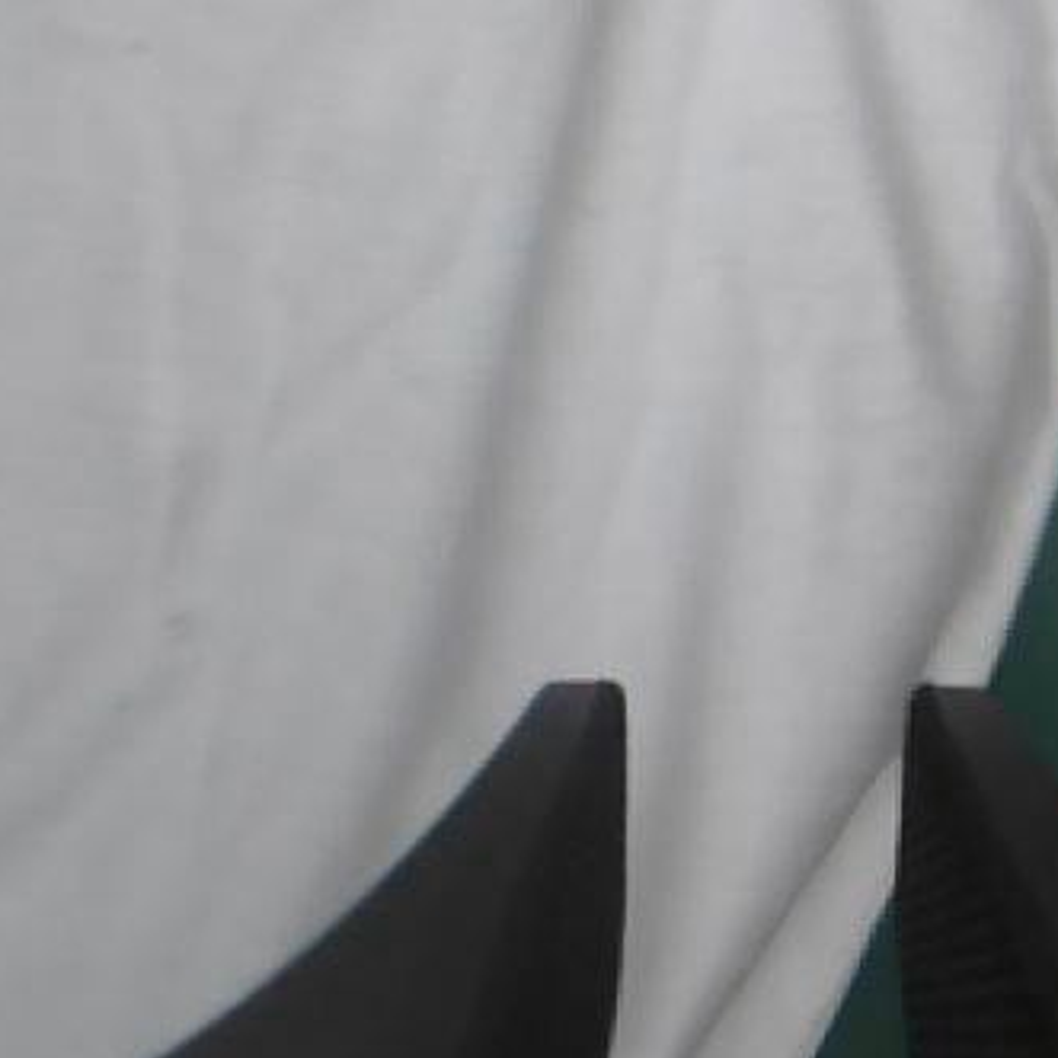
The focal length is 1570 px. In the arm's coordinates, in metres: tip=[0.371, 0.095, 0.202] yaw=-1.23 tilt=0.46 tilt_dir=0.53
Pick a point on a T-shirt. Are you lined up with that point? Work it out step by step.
T-shirt: pixel (417, 202)
Going straight down, the gripper lands at: (819, 665)
Error right in the picture: about -0.066 m
Error up in the picture: about 0.071 m
Picture right, in the arm's axes = (cos(yaw), sin(yaw)) = (cos(-1.23), sin(-1.23)) = (0.334, -0.942)
Picture up, in the arm's axes = (-sin(yaw), cos(yaw)) = (0.942, 0.334)
Move = error right * picture right + error up * picture up = -0.066 * (0.334, -0.942) + 0.071 * (0.942, 0.334) = (0.045, 0.086) m
Goal = tip + move = (0.371, 0.095) + (0.045, 0.086) = (0.416, 0.181) m
Length of the move = sqrt(0.045^2 + 0.086^2) = 0.097 m
Lined up (within 0.02 m)? 0.097 >= 0.02, so no
